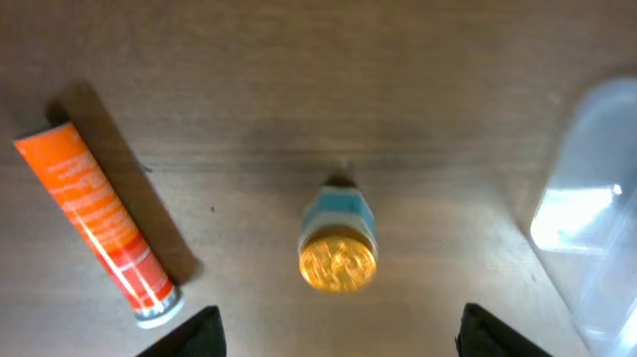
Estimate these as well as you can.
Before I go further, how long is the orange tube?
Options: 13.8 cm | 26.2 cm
13.8 cm
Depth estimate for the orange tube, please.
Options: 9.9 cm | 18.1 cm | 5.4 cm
18.1 cm
